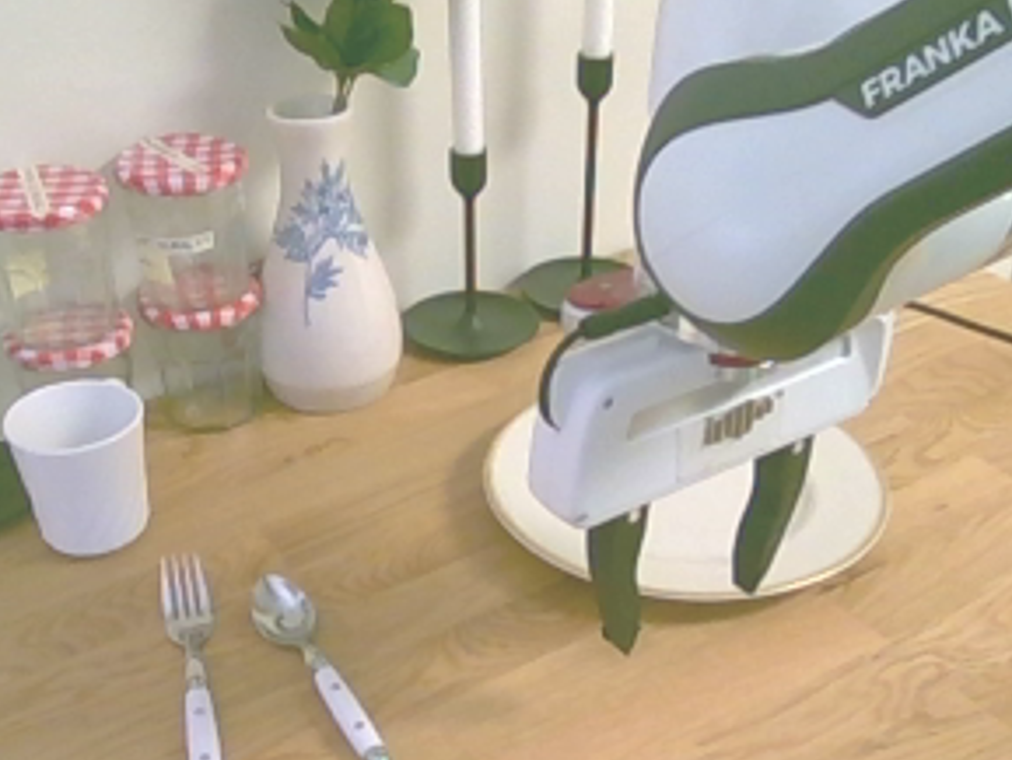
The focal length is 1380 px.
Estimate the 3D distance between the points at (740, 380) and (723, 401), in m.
0.012
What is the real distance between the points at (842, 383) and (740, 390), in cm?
6.7
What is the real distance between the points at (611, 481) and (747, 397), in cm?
8.0
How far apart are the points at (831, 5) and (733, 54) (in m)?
0.038
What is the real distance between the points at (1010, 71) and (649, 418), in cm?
25.7
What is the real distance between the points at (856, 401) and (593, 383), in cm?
17.4
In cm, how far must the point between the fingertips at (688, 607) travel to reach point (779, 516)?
6.6
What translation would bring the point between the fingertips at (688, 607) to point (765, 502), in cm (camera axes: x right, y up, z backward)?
3.6, 5.4, 1.7
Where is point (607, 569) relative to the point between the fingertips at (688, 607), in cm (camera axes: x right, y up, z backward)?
-4.8, 2.1, 5.0
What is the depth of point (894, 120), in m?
0.392
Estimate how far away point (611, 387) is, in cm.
57.9
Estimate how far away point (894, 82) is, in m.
0.387
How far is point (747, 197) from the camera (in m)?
0.426
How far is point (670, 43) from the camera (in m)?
0.537
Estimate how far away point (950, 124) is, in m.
0.382
